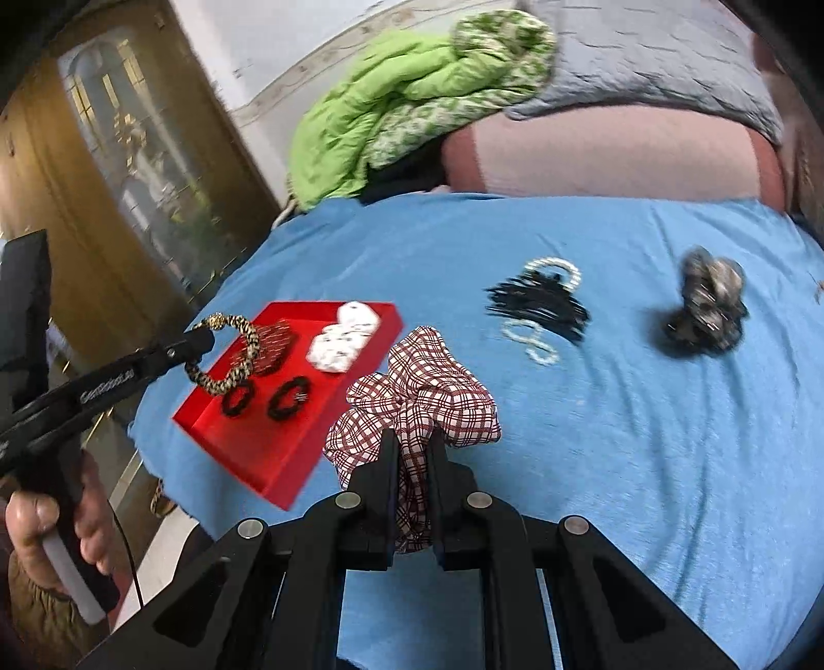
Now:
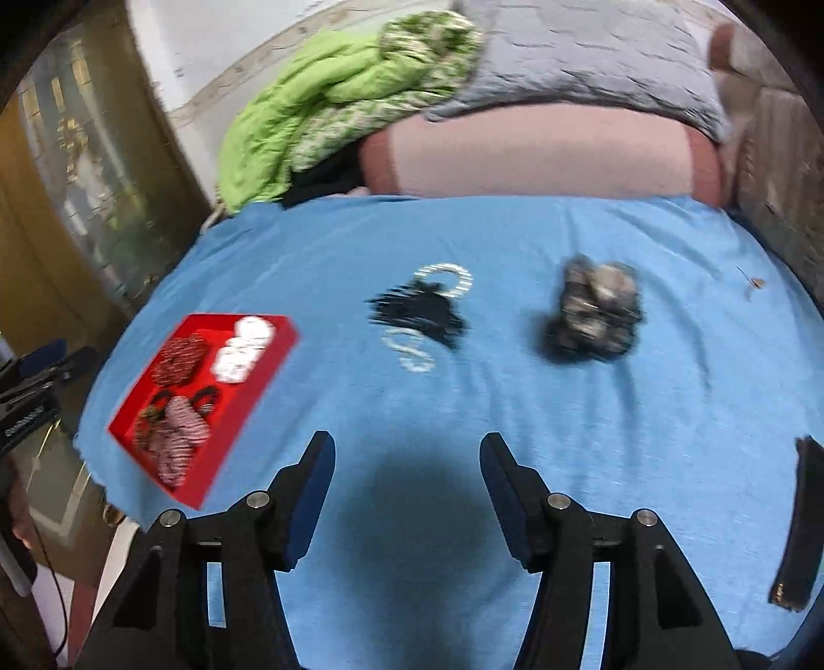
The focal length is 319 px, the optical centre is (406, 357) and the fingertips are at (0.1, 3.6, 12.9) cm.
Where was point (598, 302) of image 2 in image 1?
[716, 295]
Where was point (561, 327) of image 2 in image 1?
[685, 319]
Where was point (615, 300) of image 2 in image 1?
[727, 294]
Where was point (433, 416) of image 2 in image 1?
[565, 408]
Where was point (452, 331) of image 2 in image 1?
[578, 323]
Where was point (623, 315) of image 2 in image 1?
[732, 310]
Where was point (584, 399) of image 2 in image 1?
[701, 393]
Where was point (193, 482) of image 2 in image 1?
[283, 477]
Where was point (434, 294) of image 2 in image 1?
[556, 286]
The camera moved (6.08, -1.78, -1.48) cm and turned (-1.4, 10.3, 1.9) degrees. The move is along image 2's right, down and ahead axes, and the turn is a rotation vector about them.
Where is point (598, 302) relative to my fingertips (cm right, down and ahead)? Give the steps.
Match in image 1: (716, 295)
Lens distortion: too large to triangulate
Estimated depth: about 20.4 cm
Right of the camera: about 14.4 cm
Down from the camera: about -4.1 cm
From the fingertips = (right, down, depth) - fingertips = (14.4, -4.1, 20.4) - (0.1, 3.6, 12.9) = (14.3, -7.7, 7.5) cm
If I closed now, would that point be between the fingertips? no
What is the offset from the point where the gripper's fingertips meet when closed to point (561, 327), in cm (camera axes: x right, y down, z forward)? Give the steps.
Match in image 1: (685, 319)
Lens distortion: too large to triangulate
Estimated depth: about 22.7 cm
Right of the camera: about 12.1 cm
Down from the camera: about -2.4 cm
From the fingertips = (right, down, depth) - fingertips = (12.1, -2.4, 22.7) - (0.1, 3.6, 12.9) = (12.0, -6.0, 9.8) cm
If I closed now, would that point be between the fingertips? no
